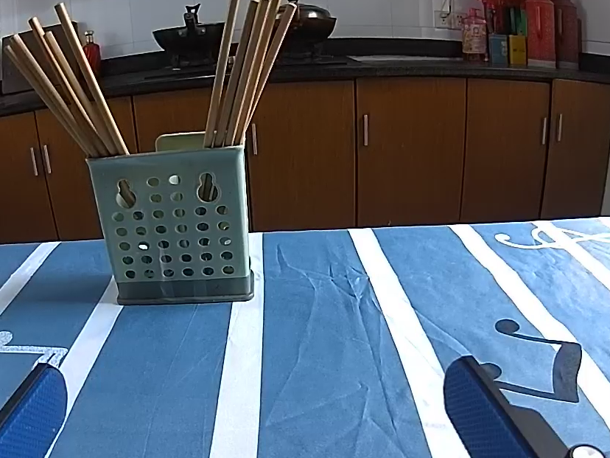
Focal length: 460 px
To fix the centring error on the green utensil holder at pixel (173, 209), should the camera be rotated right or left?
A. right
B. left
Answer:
B
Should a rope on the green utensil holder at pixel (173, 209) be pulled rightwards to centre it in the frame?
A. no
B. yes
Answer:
B
